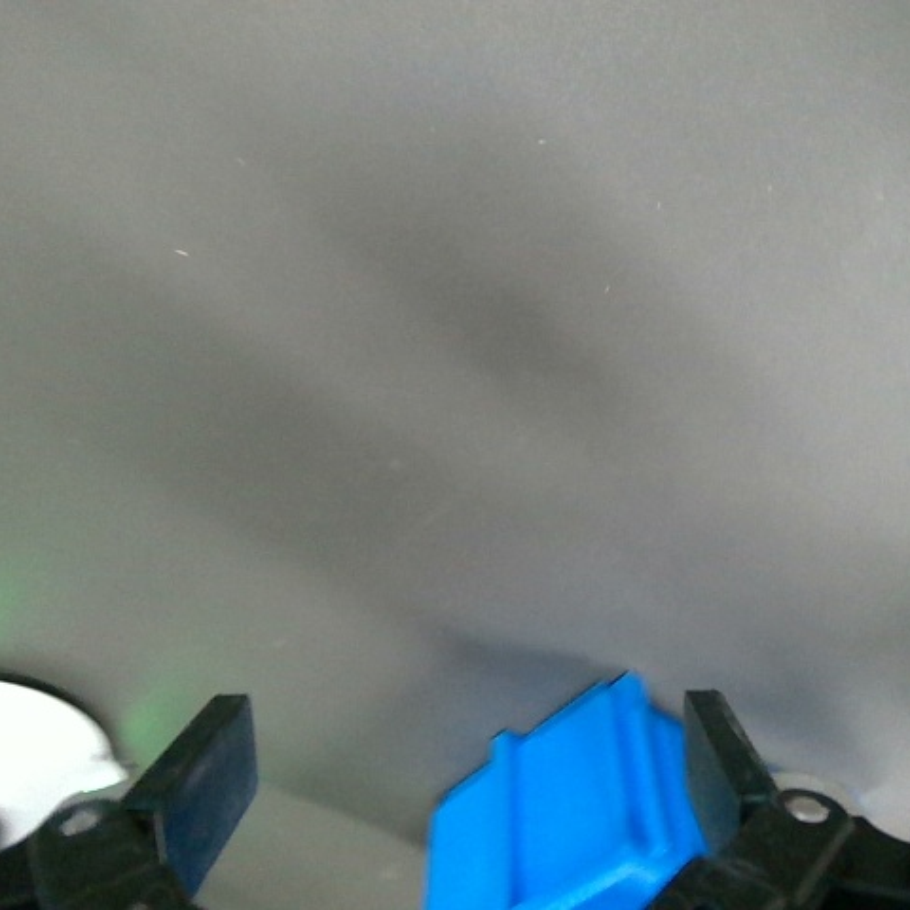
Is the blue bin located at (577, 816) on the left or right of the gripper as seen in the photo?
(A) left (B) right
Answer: B
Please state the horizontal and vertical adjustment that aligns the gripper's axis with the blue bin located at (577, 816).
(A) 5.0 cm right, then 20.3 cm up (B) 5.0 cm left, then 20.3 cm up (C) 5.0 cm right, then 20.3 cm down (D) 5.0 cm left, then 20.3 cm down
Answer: C
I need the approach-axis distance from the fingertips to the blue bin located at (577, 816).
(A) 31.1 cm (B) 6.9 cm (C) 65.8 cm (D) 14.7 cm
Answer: A
